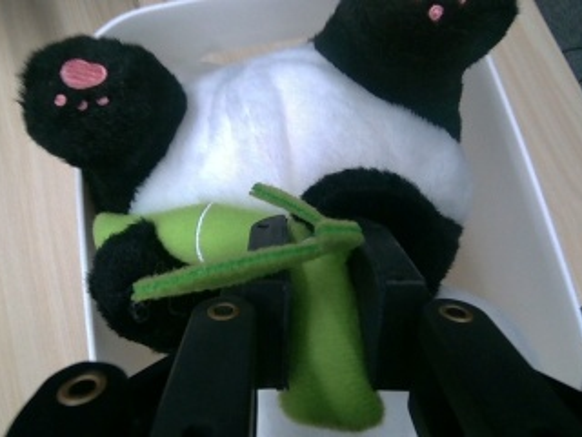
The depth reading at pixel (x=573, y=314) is 0.152 metres.
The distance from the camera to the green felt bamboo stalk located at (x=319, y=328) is 0.083 metres.
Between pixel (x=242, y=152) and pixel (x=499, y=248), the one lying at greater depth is pixel (x=499, y=248).
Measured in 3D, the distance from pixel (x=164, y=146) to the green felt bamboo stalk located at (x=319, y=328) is 0.074 metres.
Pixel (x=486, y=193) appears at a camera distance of 0.195 metres.
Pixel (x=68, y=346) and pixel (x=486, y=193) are 0.290 metres apart.
